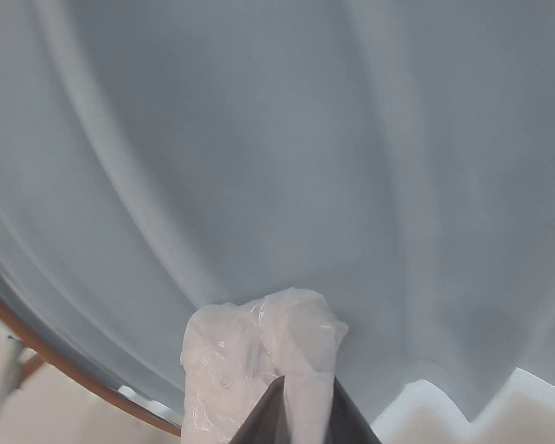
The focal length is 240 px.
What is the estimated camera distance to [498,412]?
0.232 m

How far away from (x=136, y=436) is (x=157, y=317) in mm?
637

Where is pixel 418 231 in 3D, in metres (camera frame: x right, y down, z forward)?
(0.112, 0.005, 0.172)

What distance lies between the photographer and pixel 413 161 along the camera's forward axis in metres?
0.145

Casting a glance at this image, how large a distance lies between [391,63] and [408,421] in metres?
0.527

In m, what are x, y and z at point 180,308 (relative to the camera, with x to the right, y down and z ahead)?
(-0.110, 0.093, 0.250)

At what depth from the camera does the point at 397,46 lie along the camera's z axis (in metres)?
0.111

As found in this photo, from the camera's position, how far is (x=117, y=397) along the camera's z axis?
35.8 centimetres

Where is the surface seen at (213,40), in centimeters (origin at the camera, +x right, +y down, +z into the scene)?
(-3.2, -8.7, 10.1)

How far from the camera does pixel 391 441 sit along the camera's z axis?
0.962 feet

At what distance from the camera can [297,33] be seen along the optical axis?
0.101 metres

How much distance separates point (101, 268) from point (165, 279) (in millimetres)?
68

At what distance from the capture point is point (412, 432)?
290mm

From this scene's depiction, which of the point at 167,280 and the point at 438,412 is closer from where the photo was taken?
the point at 167,280

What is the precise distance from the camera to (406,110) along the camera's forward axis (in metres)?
0.128

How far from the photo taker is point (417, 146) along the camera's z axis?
0.139 metres

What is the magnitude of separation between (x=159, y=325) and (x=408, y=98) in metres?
0.314

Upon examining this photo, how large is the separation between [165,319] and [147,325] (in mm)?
24

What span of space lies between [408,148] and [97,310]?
0.334 m
